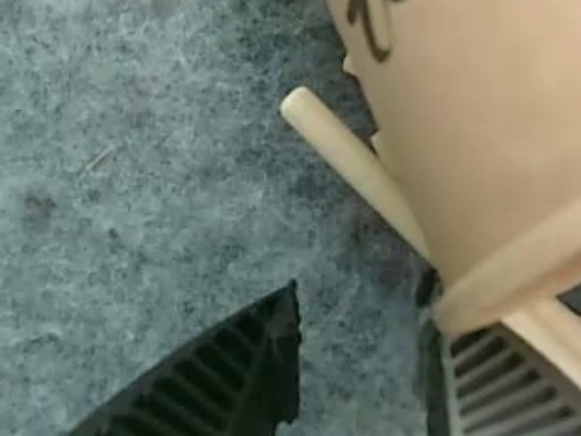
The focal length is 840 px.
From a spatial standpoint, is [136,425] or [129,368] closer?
[136,425]

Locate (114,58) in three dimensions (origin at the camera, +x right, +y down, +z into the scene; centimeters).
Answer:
(-3.0, -2.7, 14.3)

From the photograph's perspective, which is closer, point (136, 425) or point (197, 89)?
point (136, 425)

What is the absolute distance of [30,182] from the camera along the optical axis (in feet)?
0.48

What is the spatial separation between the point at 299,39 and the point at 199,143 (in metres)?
0.02

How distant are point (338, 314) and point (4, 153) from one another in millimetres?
64

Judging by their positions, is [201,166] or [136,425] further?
[201,166]

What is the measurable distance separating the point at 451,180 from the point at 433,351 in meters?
0.03

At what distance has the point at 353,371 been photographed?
134mm

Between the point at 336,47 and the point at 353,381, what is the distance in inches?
2.12

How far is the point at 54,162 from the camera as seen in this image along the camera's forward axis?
0.476 ft

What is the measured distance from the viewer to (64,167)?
145 millimetres

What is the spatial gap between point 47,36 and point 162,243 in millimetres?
42

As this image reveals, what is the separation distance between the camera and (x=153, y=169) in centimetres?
14.2

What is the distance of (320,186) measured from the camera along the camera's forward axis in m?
0.14

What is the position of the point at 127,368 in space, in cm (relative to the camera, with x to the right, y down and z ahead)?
(-2.7, 2.5, 14.1)

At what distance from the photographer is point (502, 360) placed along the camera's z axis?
0.10m

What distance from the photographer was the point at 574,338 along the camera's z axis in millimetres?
119

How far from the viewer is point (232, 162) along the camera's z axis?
13.9 cm

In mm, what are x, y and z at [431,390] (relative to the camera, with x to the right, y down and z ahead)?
(17, 21, 102)

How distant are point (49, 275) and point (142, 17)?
1.83 inches
